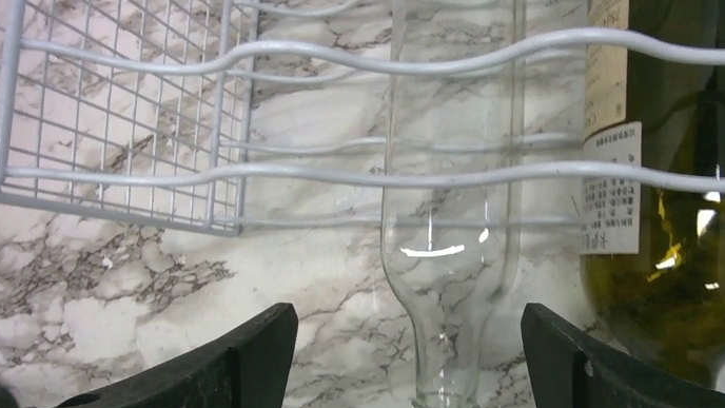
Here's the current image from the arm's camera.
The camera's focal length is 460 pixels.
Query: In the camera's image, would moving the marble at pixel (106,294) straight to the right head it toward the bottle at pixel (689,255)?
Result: yes
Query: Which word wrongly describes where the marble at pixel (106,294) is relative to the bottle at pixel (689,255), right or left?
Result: right
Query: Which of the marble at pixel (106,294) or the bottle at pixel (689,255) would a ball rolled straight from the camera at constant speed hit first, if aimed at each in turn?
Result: the bottle
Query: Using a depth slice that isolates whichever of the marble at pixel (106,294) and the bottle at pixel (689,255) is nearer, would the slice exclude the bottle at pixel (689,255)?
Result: no
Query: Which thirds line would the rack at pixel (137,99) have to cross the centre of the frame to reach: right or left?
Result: right
